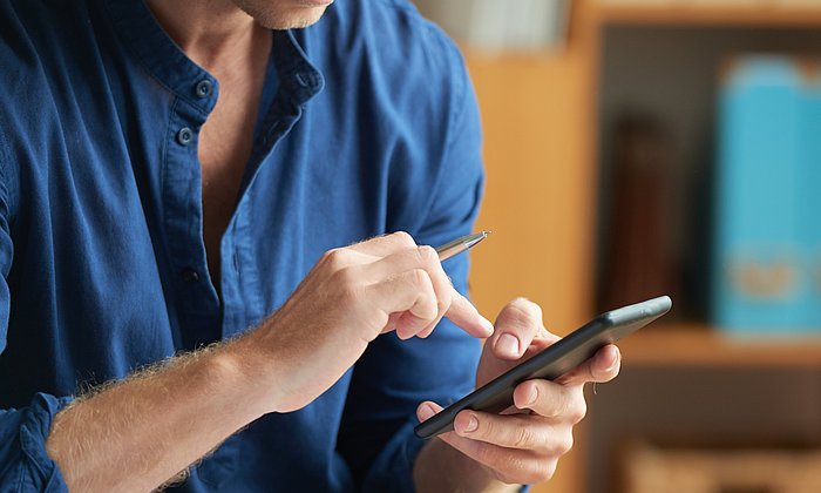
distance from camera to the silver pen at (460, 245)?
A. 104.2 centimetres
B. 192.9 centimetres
A.

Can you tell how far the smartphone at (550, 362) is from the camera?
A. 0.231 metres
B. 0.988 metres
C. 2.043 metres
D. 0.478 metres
B.

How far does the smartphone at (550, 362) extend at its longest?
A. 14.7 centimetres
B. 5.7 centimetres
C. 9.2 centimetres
A.

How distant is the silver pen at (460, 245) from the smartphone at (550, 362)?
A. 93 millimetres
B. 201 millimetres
A.

